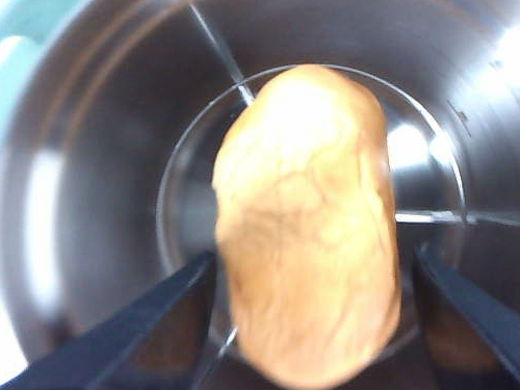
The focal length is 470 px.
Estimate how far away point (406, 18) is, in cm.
13.7
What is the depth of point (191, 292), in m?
0.101
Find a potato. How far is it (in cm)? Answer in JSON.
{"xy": [306, 233], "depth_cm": 11.5}
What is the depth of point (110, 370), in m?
0.072
